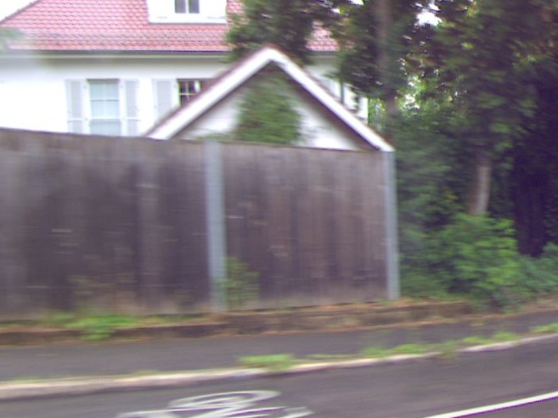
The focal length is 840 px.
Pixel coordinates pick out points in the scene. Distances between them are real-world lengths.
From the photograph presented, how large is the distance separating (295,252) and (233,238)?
839 mm

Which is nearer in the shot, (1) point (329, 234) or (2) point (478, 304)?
(1) point (329, 234)

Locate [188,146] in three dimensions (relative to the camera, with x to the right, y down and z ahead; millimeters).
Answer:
(-900, -631, 8989)

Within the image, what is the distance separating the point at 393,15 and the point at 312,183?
448 centimetres

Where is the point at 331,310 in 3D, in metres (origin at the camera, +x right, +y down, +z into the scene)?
(0.62, 1.12, 9.63)

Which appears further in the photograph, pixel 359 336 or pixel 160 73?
pixel 160 73

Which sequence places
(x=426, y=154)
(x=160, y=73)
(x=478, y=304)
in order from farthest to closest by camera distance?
(x=160, y=73)
(x=426, y=154)
(x=478, y=304)

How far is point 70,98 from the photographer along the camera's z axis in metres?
23.5

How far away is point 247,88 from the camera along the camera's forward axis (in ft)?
34.8

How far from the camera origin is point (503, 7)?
34.2 ft

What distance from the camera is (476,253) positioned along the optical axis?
1115 cm

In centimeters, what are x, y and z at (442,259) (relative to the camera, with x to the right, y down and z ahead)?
(225, 68, 1127)

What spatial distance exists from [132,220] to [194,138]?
77.8 inches

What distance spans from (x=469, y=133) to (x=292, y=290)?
368cm

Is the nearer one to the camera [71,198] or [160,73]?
[71,198]

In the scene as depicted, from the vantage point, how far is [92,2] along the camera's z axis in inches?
937

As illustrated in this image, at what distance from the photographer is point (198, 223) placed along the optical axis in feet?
29.9

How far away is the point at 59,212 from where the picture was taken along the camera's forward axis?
8.57m

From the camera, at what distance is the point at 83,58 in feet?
77.3

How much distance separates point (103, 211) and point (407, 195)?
13.2ft

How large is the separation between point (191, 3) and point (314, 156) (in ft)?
50.9

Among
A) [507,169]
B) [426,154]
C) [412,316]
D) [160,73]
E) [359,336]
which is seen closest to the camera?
[359,336]

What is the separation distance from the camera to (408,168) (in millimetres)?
11076
